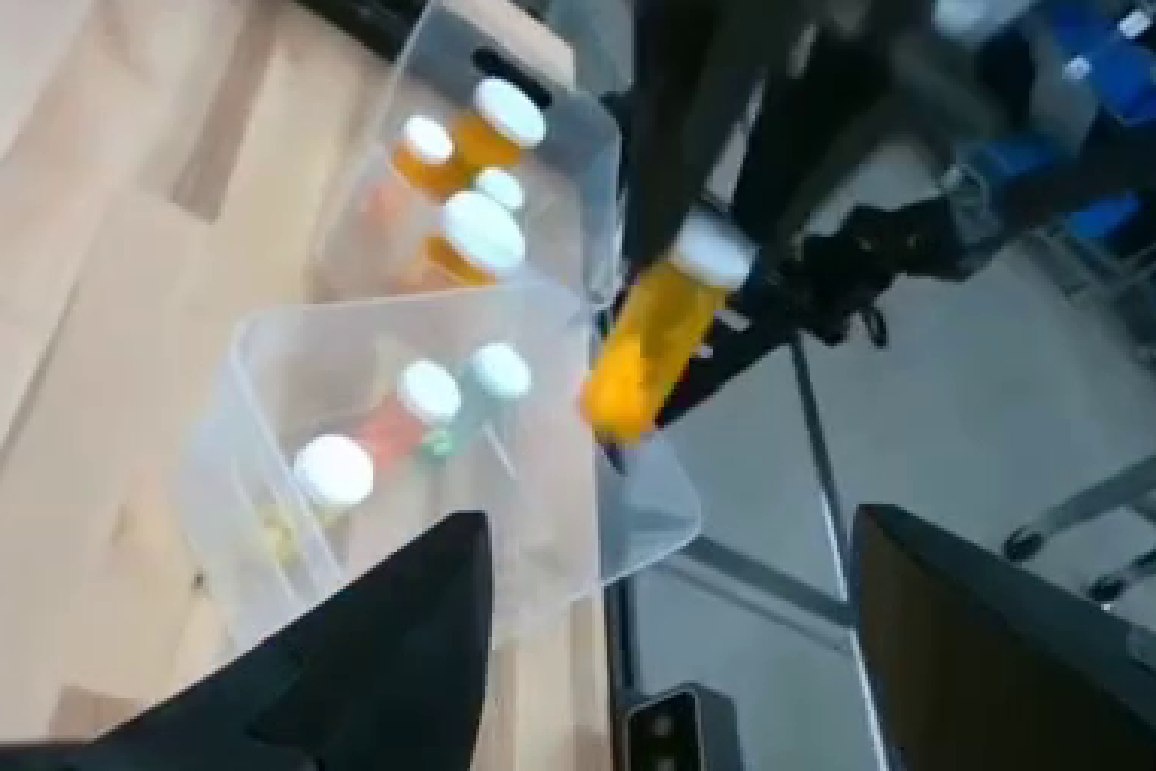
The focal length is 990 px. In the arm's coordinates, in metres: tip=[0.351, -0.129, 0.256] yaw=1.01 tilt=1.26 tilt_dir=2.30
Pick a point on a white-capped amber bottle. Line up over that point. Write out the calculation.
White-capped amber bottle: at (650, 344)
Going straight down, the gripper lands: below the picture
Error right in the picture ≈ 0.064 m
Error up in the picture ≈ 0.133 m
Picture right, in the arm's axes = (cos(yaw), sin(yaw)) = (cos(1.01), sin(1.01)) = (0.532, 0.847)
Picture up, in the arm's axes = (-sin(yaw), cos(yaw)) = (-0.847, 0.532)
Move = error right × picture right + error up × picture up = 0.064 × (0.532, 0.847) + 0.133 × (-0.847, 0.532) = (-0.079, 0.125) m
New position = tip + move = (0.351, -0.129) + (-0.079, 0.125) = (0.272, -0.004) m
Length of the move = √((-0.079)² + 0.125²) = 0.148 m
Lined up before moving (within 0.02 m)? 0.148 ≥ 0.02, so no
